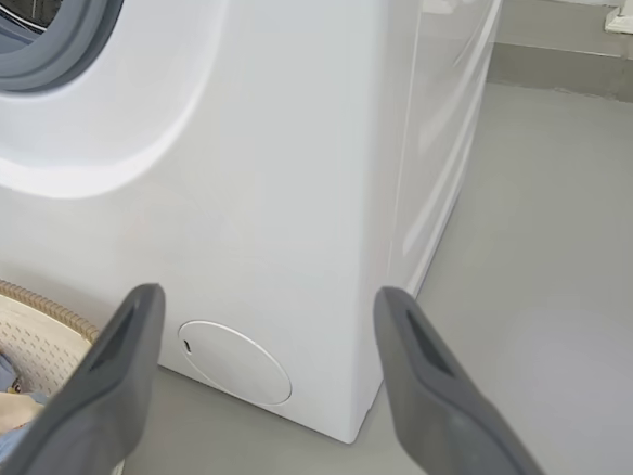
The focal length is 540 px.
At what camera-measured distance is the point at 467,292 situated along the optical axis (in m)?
0.596

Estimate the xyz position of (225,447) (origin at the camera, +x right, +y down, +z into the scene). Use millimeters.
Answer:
(-79, 181, 459)

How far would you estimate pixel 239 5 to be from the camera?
0.731 feet

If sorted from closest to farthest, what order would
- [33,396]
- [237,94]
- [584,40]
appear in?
[237,94] < [33,396] < [584,40]

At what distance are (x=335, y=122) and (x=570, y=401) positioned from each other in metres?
0.386

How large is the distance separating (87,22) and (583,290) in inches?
21.56

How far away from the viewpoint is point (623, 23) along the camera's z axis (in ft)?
2.898

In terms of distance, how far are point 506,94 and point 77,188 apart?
0.771m

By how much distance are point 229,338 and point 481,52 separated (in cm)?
34.8

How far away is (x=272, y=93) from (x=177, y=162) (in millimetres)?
85

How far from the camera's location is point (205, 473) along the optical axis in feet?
1.446

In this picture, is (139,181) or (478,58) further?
(478,58)

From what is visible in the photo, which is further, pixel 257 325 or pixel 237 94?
pixel 257 325

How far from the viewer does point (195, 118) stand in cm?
27.3

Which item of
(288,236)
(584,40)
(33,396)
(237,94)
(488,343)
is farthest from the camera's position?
(584,40)

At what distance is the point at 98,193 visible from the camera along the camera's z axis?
1.154 feet

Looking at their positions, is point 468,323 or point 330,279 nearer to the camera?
point 330,279

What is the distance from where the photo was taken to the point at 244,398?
465 mm

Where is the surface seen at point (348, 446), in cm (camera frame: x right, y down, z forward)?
(2.5, 17.6, 46.0)

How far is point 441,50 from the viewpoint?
32.1cm

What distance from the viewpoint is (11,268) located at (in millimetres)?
492

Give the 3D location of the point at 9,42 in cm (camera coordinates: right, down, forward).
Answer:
(-22.0, -13.9, 35.2)

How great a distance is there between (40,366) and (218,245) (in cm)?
25.3
